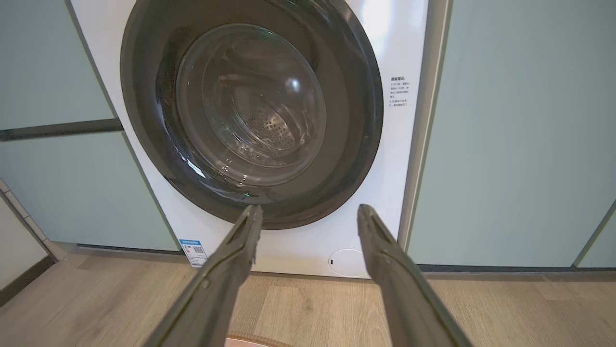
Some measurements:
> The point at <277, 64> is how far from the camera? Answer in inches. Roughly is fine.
17 inches.
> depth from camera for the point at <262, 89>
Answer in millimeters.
462 millimeters.
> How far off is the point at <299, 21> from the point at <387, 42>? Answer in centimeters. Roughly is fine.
14 centimeters.
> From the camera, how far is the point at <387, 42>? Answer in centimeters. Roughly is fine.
38 centimeters.
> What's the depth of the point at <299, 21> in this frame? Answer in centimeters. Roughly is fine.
37 centimeters.
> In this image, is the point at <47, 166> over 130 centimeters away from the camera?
No.
